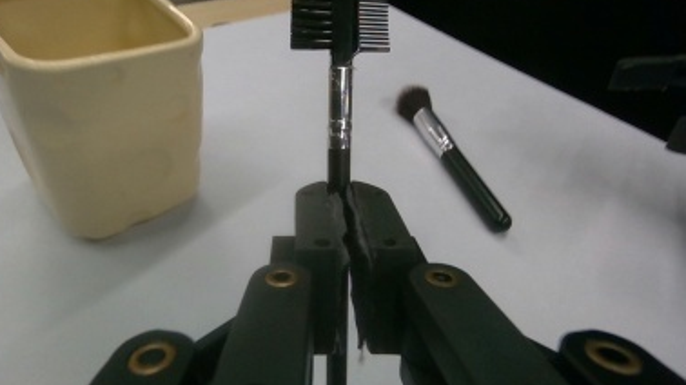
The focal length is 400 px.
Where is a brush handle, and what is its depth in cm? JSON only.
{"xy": [492, 213], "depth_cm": 28.0}
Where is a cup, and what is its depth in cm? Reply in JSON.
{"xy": [91, 46], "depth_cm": 21.5}
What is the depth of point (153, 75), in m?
0.167
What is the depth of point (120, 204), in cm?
20.3
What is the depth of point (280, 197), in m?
0.269
